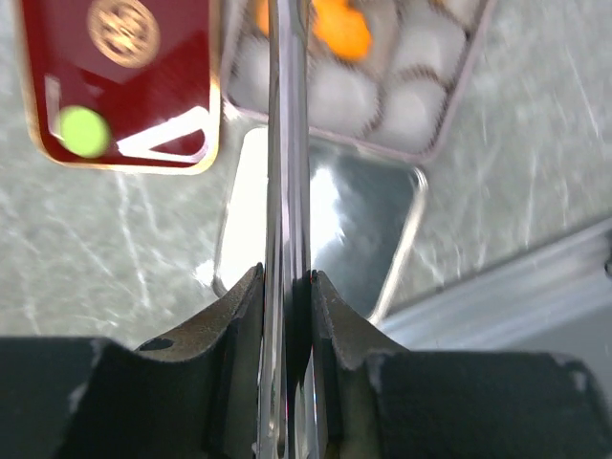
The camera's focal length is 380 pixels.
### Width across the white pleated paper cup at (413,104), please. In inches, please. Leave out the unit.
1.9

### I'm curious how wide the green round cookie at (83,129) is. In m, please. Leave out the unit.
0.046

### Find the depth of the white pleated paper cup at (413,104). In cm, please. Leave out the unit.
32.5

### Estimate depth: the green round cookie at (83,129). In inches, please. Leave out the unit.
13.5

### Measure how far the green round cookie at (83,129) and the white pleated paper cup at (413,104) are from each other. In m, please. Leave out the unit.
0.300

